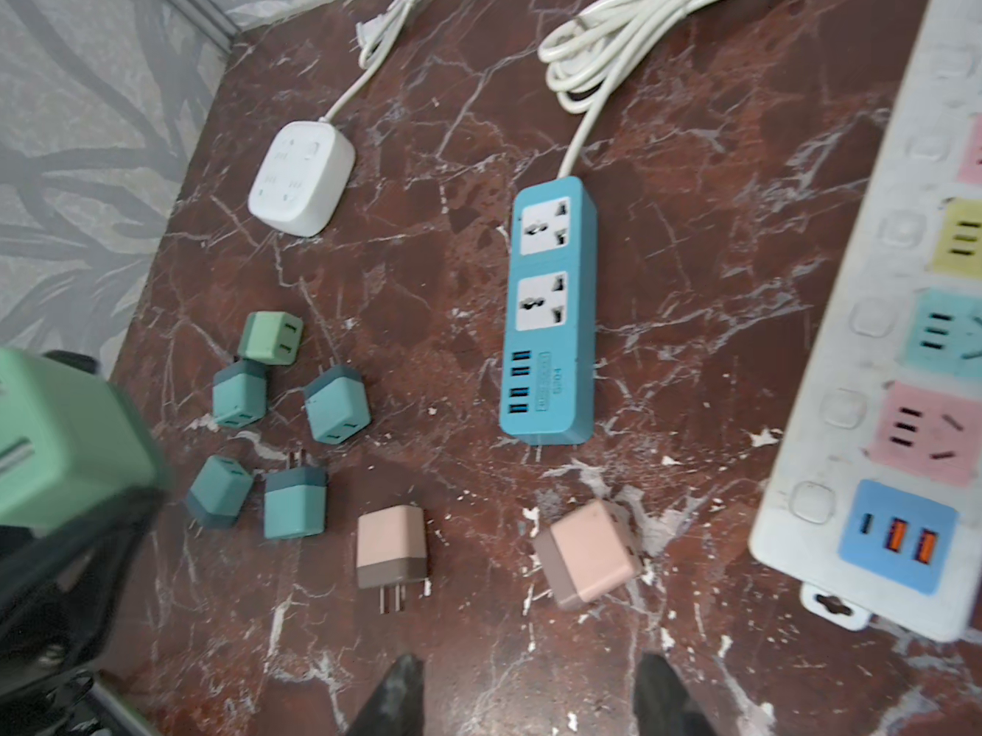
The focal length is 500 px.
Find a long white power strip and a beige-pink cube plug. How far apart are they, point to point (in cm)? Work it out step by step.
Long white power strip: at (892, 472), depth ≈ 21.1 cm
Beige-pink cube plug: at (588, 552), depth ≈ 26.5 cm
Offset in the image plane ≈ 13.1 cm
Depth offset = 26.5 − 21.1 = 5.4 cm
Straight-line distance = √(offset in the image plane² + depth offset²) = √(13.1² + 5.4²) = 14.2 cm
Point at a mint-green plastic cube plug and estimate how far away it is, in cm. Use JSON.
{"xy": [37, 436], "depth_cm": 12.4}
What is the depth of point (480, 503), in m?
0.33
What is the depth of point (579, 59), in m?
0.35
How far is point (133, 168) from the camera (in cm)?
66.2
